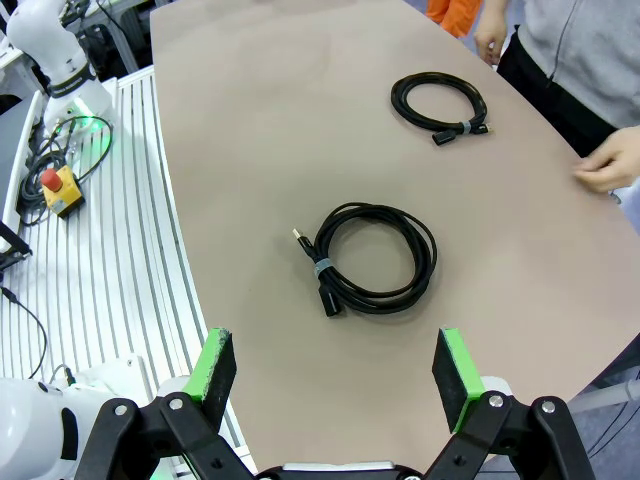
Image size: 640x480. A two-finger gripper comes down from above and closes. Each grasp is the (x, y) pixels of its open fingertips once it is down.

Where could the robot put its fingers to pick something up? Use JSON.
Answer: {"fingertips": [[401, 261], [442, 268]]}

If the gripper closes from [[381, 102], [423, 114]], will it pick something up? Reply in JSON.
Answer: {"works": false, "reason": "slips"}

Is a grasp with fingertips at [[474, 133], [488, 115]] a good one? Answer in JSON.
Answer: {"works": false, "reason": "finger_hits_object"}

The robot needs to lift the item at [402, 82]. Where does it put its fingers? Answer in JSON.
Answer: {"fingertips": [[466, 112], [490, 120]]}

